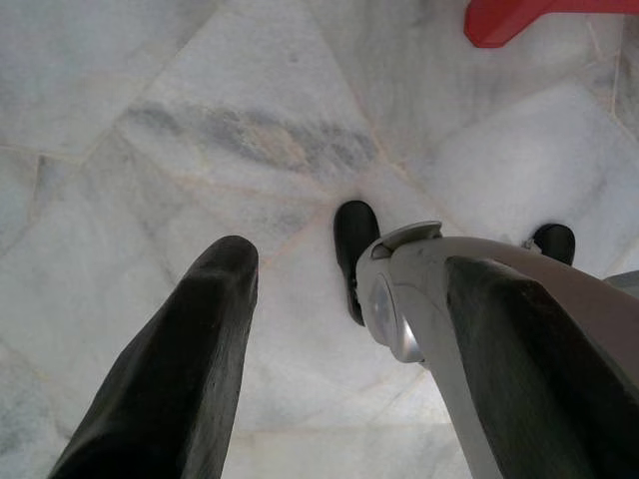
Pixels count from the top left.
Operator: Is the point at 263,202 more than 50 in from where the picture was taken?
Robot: No
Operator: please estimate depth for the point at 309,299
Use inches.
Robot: 25.8 in
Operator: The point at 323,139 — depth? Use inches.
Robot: 24.7 in
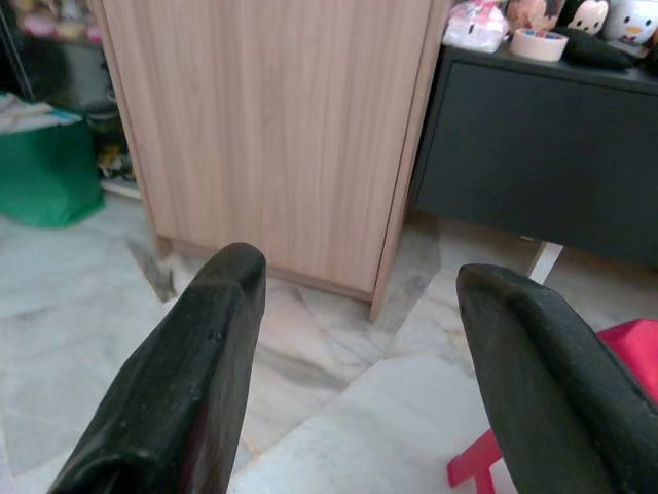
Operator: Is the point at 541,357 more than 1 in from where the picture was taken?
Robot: Yes
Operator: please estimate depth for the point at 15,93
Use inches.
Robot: 46.0 in
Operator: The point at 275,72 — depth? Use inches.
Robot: 26.9 in
